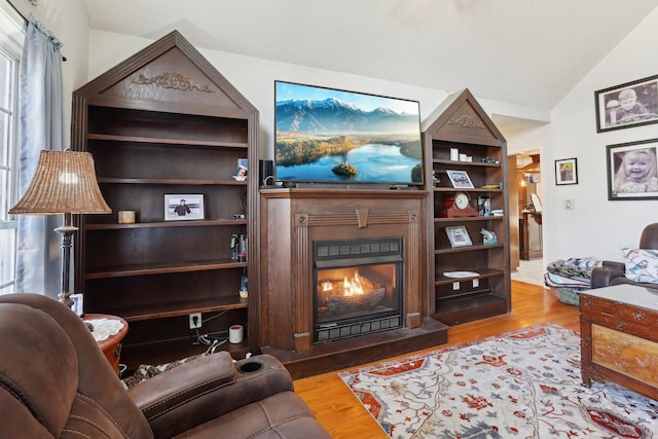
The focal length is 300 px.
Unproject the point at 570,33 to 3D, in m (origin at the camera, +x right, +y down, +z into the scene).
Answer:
(2.71, -2.09, 3.37)

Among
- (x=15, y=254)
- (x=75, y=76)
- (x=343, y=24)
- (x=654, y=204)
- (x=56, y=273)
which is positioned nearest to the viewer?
(x=15, y=254)

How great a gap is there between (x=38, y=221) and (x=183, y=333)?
4.73 ft

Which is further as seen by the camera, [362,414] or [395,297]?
[395,297]

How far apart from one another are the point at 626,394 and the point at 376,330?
1677 millimetres

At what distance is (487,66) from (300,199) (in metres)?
2.87

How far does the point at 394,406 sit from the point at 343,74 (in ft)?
9.84

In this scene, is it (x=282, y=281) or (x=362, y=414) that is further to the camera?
(x=282, y=281)

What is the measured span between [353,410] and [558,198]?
14.6ft

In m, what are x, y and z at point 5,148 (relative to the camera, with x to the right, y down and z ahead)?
(-1.64, -0.36, 1.52)

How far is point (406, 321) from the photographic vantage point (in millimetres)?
2762

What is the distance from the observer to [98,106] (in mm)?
2109

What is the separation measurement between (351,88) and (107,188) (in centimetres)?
243

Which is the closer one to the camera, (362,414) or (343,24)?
(362,414)

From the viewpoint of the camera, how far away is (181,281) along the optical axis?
8.27ft

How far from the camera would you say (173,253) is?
98.6 inches

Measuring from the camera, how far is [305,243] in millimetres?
2371

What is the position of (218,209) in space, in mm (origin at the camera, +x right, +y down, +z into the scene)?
(-969, -90, 2627)

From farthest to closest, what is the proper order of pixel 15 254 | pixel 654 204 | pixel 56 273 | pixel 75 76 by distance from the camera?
pixel 654 204
pixel 75 76
pixel 56 273
pixel 15 254

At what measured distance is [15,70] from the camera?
1.58 metres

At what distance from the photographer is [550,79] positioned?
3.97 metres

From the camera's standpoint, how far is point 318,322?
249cm

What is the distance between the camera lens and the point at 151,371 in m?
2.08
